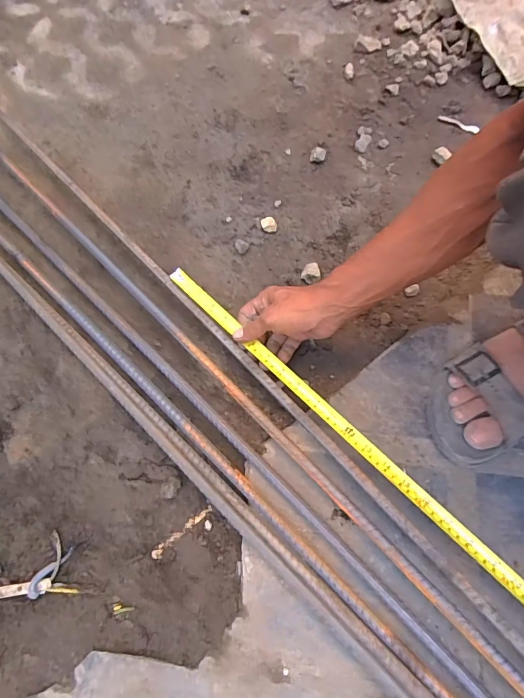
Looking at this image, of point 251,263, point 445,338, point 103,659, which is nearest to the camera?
point 103,659

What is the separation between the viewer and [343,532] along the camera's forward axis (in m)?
0.432

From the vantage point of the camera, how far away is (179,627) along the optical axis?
1.367 feet

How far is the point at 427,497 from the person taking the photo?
15.98 inches

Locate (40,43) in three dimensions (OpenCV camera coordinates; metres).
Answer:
(-0.422, -0.583, 0.809)

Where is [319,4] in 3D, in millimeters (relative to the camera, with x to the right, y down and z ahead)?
(113, -663, 805)

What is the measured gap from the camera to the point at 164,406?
0.489 meters

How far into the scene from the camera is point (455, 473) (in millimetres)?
448

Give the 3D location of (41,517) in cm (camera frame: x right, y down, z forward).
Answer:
(-25.3, 19.5, 47.3)

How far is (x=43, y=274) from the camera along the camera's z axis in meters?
0.591

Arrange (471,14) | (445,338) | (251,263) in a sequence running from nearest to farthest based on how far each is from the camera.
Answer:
(445,338) → (251,263) → (471,14)

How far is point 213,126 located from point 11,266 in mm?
401

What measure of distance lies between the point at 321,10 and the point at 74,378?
0.819 metres

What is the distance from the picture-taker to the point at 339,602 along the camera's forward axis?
39.5 cm

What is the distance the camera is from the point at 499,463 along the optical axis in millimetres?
447

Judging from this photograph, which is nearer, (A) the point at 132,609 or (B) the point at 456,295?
(A) the point at 132,609

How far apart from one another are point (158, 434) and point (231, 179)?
427mm

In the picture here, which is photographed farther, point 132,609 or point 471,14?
point 471,14

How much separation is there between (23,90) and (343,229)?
66.0 centimetres

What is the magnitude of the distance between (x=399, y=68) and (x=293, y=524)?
0.777 m

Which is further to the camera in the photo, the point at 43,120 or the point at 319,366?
the point at 43,120

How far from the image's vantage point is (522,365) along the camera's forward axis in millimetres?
436

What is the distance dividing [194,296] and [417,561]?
39.7 cm
